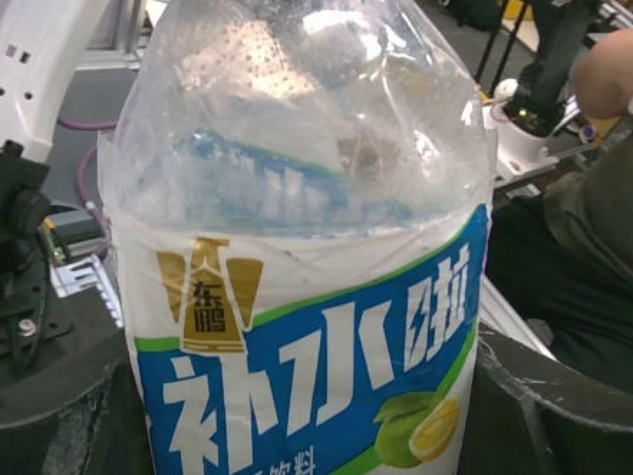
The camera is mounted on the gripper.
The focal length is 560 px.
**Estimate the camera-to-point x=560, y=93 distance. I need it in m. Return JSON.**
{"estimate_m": 0.897}

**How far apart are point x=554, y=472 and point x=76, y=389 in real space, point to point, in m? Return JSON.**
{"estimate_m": 0.067}

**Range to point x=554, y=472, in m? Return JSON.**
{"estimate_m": 0.068}

